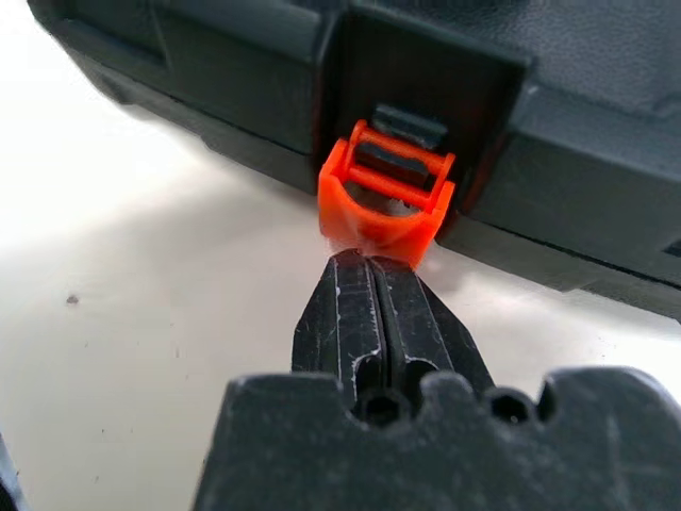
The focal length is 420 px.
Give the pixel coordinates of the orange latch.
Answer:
(385,208)

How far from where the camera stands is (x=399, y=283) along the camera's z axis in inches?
3.09

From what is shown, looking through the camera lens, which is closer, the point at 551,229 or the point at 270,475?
the point at 270,475

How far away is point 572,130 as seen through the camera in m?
0.063

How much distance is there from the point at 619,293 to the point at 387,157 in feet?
0.211

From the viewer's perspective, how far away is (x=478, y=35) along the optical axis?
66mm

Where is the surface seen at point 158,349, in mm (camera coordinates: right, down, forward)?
(-46, 25, 108)

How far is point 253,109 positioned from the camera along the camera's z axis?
8.8 cm

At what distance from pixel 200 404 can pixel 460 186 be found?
7.9 cm

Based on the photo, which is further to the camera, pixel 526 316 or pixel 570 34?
pixel 526 316

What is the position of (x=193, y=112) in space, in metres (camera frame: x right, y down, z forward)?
(-0.035, -0.035, 0.104)

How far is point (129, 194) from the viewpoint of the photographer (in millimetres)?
125

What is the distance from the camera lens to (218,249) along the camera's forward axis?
4.62 inches

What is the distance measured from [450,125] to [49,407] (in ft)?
0.371

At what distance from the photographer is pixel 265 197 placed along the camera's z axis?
12.2cm

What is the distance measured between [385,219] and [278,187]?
5.0cm

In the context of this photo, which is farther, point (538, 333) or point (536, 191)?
point (538, 333)

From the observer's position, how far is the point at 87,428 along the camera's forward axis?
10.1cm
